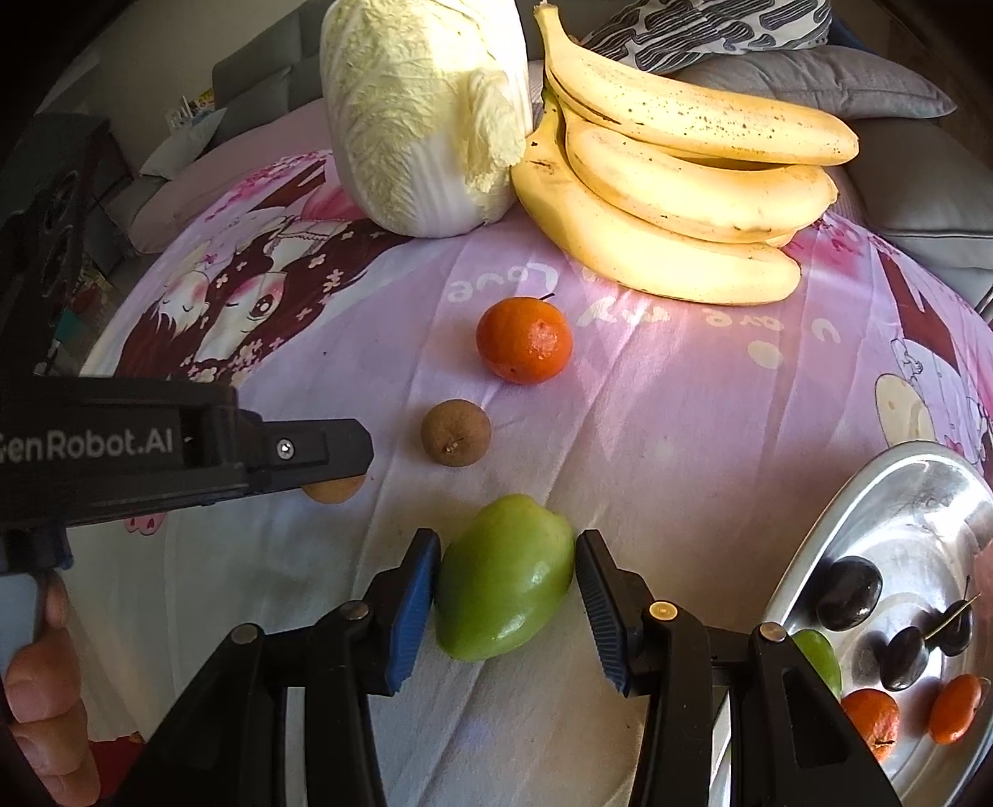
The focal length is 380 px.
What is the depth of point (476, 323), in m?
0.172
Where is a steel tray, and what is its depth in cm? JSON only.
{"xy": [825, 533], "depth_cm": 8.5}
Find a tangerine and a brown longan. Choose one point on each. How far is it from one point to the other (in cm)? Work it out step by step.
Tangerine: pixel (525, 340), depth ≈ 13.6 cm
Brown longan: pixel (456, 432), depth ≈ 13.3 cm
Difference across the image ≈ 4.2 cm
Depth difference = 13.6 − 13.3 = 0.3 cm
Distance = √(difference across the image² + depth difference²) = √(4.2² + 0.3²) = 4.2 cm
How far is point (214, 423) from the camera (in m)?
0.051
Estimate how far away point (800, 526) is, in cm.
11.2
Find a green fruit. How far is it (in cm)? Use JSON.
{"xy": [504, 577], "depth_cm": 9.5}
